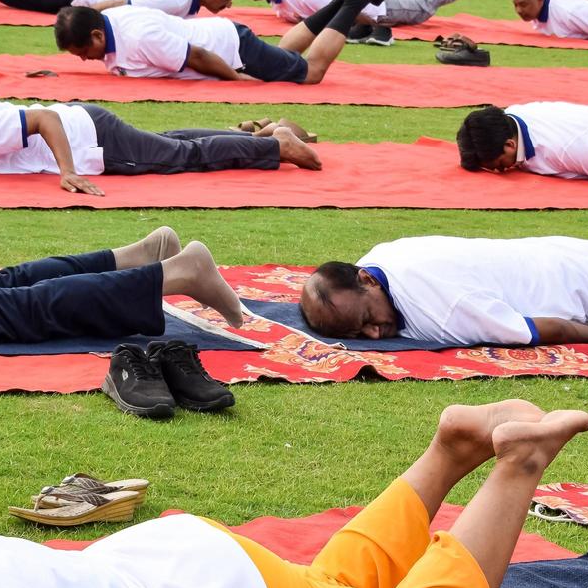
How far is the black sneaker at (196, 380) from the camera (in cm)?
632.0
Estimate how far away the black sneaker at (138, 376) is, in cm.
626.6
